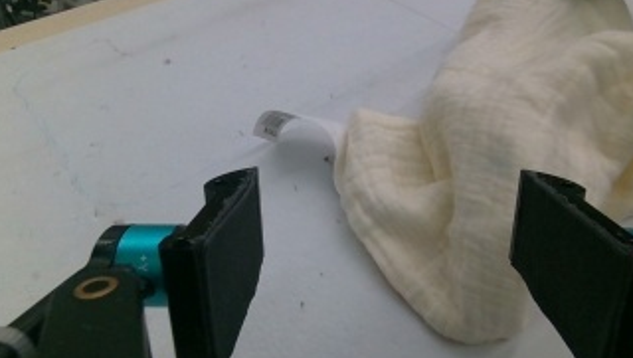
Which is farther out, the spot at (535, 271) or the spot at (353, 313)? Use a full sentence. In this photo, of the spot at (535, 271) and the spot at (353, 313), the more distant one is the spot at (353, 313).
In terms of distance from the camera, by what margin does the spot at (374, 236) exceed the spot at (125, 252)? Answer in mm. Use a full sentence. The depth of the spot at (374, 236) minus the depth of the spot at (125, 252) comes out to 126 millimetres.
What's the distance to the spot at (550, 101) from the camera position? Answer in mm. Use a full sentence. The spot at (550, 101) appears at a camera distance of 188 millimetres.
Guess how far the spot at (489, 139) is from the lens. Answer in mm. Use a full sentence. From the lens, the spot at (489, 139) is about 184 millimetres away.
